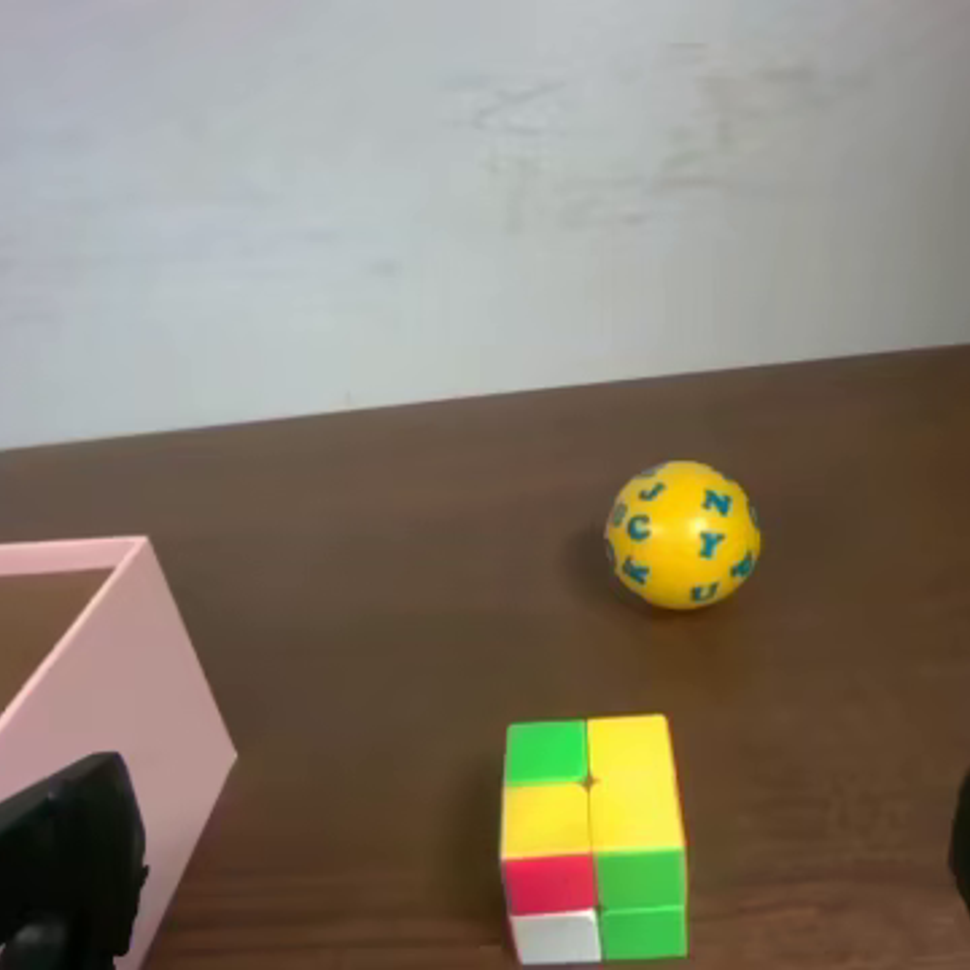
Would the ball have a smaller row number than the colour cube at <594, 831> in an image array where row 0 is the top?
Yes
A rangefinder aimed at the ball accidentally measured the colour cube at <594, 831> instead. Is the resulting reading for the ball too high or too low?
Too low
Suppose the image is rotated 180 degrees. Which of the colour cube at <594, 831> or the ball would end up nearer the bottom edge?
The ball
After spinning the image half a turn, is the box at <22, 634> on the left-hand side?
No
